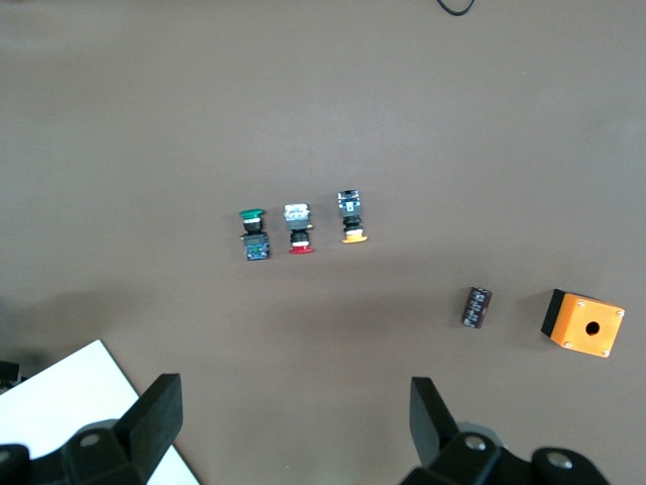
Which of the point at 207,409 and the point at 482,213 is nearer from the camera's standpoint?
the point at 482,213

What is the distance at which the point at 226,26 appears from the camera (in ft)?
1.96

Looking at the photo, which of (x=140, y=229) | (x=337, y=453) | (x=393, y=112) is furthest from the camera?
(x=337, y=453)

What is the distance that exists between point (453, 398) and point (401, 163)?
408 mm

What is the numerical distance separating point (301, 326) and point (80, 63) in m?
0.55

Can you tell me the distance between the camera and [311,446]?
69.1cm

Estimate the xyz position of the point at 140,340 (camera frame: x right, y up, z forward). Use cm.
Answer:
(-32.2, -16.7, 67.7)

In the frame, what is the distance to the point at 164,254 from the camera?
0.65 m

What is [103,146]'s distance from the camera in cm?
63.1

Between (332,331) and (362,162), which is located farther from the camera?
(332,331)

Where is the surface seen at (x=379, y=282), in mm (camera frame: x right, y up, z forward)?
(88, -63, 643)

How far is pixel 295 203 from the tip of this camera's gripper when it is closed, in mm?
485

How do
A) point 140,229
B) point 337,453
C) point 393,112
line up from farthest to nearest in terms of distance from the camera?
point 337,453
point 140,229
point 393,112

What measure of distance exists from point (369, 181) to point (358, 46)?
20.3 cm

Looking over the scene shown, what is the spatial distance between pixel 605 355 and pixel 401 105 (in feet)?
1.59

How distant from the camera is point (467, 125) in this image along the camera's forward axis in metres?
0.60

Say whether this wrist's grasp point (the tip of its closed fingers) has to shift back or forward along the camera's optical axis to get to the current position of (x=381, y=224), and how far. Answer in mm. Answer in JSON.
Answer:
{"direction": "forward", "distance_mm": 465}

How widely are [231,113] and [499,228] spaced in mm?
462

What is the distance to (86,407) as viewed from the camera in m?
0.58

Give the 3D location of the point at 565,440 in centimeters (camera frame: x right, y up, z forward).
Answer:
(41.4, -33.8, 66.7)

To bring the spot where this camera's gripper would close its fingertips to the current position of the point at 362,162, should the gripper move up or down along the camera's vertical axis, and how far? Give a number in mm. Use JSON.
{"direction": "up", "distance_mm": 189}

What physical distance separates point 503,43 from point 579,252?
0.34 meters

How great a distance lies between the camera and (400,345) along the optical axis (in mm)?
657

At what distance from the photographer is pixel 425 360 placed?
658mm

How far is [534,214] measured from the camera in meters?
0.61

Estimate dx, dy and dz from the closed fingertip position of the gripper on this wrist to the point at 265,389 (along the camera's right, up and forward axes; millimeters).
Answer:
(-93, -194, 515)
